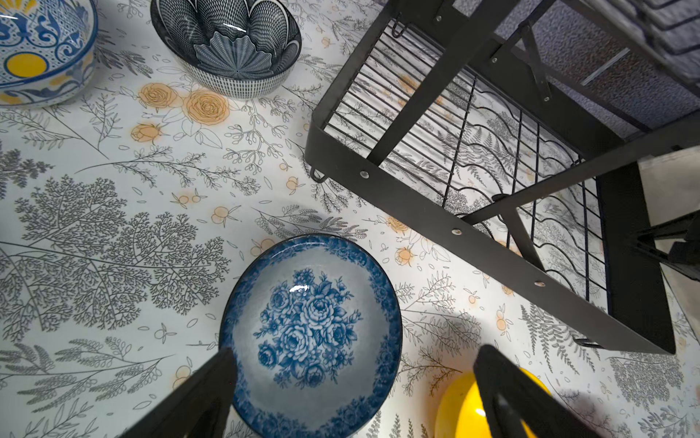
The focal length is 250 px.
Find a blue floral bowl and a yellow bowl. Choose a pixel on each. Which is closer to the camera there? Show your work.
Blue floral bowl: pixel (312, 321), depth ≈ 20.2 cm
Yellow bowl: pixel (460, 420), depth ≈ 17.1 cm
Compare the depths: 17.1 < 20.2
Closer: yellow bowl
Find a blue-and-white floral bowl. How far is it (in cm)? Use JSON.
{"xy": [234, 41], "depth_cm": 25.2}
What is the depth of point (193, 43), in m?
0.227
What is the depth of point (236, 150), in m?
0.235
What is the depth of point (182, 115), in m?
0.229
